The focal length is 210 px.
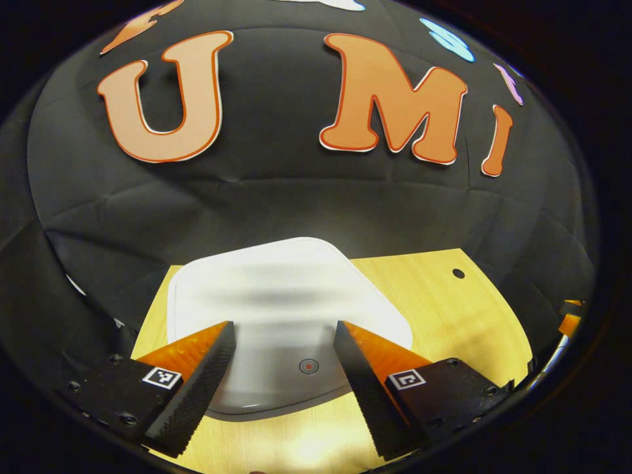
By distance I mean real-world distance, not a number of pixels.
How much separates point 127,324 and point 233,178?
33.94 inches

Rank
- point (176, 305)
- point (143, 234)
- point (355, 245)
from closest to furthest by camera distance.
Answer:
1. point (176, 305)
2. point (143, 234)
3. point (355, 245)

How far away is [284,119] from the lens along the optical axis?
0.316m

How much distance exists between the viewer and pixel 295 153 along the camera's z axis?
37.1cm

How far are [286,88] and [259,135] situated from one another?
112 mm

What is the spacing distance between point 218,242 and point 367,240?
0.417m

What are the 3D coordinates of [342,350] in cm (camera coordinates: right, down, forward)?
(2.2, 9.3, 13.3)

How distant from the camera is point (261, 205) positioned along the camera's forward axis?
0.452 m

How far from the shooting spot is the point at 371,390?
73 mm

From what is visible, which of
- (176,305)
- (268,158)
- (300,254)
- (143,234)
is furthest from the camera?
(143,234)

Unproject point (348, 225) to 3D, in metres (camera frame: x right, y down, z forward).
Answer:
(0.085, -0.034, 0.545)

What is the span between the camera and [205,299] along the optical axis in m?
0.190

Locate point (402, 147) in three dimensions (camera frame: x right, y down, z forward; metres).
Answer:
(0.193, -0.215, 0.392)

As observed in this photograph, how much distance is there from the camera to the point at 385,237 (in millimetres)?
612

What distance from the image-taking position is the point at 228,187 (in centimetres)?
40.0

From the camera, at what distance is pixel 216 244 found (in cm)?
52.1

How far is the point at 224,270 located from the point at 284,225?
291mm

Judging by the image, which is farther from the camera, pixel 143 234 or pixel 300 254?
pixel 143 234

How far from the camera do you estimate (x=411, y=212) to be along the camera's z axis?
0.551 m

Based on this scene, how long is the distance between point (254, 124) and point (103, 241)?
1.761ft

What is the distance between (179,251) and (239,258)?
1.294 ft

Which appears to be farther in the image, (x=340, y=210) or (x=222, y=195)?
(x=340, y=210)
